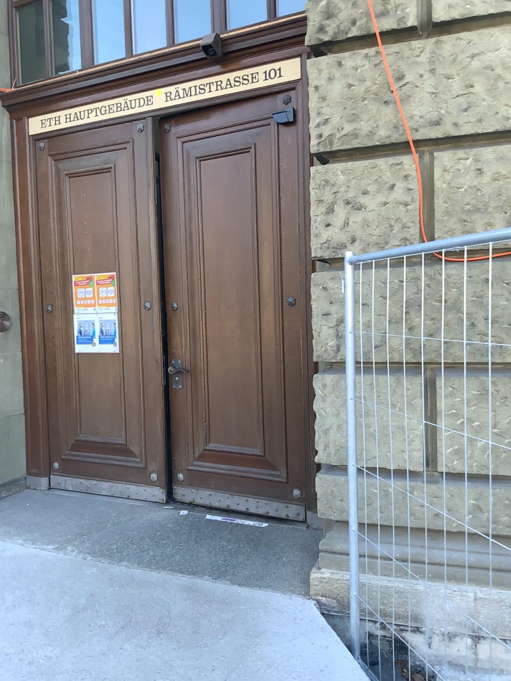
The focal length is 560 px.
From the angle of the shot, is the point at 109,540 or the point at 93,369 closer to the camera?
the point at 109,540

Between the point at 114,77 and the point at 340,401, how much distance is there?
2947mm

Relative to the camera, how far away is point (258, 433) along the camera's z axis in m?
3.85

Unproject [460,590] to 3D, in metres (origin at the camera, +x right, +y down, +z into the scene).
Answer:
(0.92, 1.15, 2.51)

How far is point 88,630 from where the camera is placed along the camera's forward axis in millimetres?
2568

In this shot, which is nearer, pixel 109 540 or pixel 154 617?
pixel 154 617

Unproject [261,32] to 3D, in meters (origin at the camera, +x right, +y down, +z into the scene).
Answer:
(0.04, -1.89, 3.54)

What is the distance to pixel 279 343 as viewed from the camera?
12.2 feet

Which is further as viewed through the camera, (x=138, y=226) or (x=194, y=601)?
(x=138, y=226)

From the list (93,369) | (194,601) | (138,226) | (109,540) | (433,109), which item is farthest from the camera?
(93,369)

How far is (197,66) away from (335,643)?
3494mm

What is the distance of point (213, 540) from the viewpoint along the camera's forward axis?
346 centimetres

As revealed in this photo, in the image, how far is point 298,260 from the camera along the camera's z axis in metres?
3.62

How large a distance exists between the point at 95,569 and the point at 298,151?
2.77m

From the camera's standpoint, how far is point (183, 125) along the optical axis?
3.97 metres

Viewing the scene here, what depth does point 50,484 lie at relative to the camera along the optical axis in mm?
4516

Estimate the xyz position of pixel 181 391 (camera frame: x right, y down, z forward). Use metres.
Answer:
(-0.54, 0.42, 4.13)

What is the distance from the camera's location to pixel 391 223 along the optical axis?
2.63m

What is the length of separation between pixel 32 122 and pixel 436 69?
328cm

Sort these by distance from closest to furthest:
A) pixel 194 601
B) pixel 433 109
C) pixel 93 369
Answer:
pixel 433 109
pixel 194 601
pixel 93 369

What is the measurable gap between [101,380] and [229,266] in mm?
1392

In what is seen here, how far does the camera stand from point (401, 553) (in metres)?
2.65

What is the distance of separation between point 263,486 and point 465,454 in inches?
65.6
